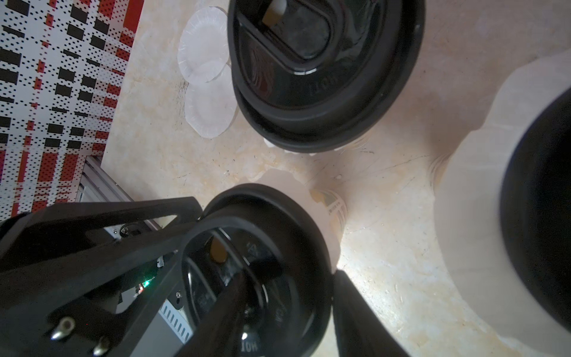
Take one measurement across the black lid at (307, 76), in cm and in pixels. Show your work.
Actual size ≈ 7.5 cm
Edge pixels: (232, 76), (408, 76)
Apparent size = 408 - 232 = 176 px
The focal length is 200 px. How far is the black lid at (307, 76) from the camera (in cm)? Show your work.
Depth = focal length × actual size / apparent size = 200 × 7.5 / 176 = 8.5 cm
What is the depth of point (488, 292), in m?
0.07
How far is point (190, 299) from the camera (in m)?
0.11
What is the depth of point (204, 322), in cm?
6.5
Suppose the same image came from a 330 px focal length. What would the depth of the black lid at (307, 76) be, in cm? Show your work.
Depth = focal length × actual size / apparent size = 330 × 7.5 / 176 = 14.1 cm
